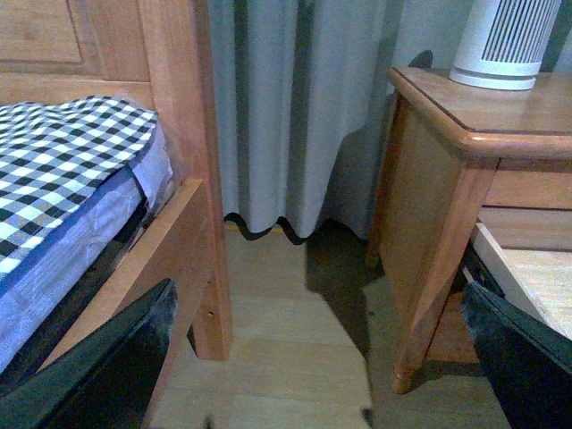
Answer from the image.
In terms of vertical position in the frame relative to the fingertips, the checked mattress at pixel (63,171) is further up.
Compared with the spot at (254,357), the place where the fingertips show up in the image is higher.
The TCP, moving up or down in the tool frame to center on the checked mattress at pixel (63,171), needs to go 4cm down.
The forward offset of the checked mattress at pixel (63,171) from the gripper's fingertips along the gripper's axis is 18cm.
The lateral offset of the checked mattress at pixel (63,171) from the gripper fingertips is 18cm left.
